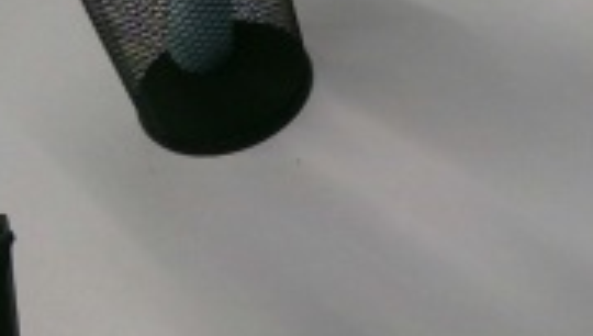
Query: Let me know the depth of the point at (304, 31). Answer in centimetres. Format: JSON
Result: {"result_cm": 35.1}
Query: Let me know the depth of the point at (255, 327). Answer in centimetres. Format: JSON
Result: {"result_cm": 25.2}
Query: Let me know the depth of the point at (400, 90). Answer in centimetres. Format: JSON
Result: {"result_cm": 31.2}
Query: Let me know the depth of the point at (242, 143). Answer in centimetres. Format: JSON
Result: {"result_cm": 30.7}
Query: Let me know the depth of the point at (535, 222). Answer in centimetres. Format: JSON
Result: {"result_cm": 25.6}
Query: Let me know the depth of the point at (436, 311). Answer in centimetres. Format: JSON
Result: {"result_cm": 24.2}
